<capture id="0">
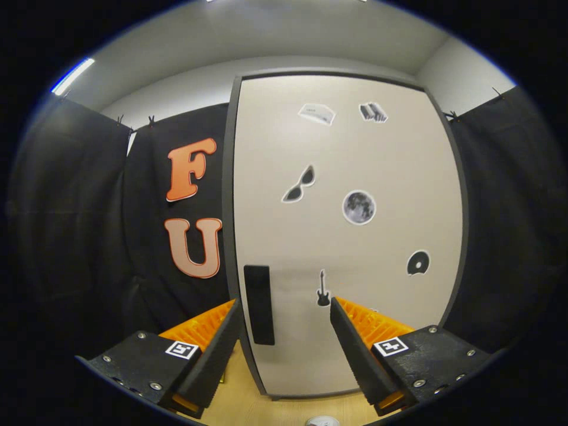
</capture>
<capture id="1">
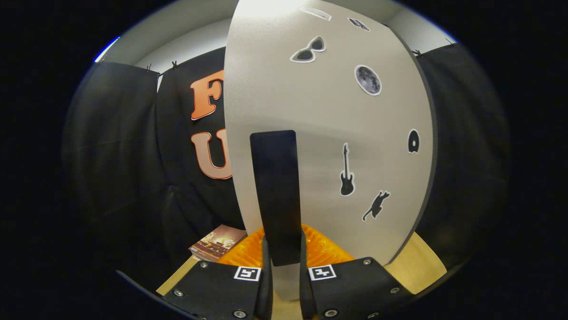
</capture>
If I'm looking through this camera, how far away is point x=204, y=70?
27.8 inches
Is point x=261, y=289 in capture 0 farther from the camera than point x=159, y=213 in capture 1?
No
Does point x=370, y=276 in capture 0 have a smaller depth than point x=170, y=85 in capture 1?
Yes
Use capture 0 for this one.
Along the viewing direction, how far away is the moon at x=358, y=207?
9.3 inches
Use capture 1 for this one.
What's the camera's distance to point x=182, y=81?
29.5 inches
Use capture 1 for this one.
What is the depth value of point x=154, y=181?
29.8 inches
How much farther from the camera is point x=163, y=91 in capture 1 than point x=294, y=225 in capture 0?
22.2 inches
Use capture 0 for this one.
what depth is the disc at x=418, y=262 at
9.0 inches
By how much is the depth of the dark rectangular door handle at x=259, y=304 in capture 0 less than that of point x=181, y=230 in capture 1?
23.4 inches
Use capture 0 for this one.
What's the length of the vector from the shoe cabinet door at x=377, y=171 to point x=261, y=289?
9.4 inches
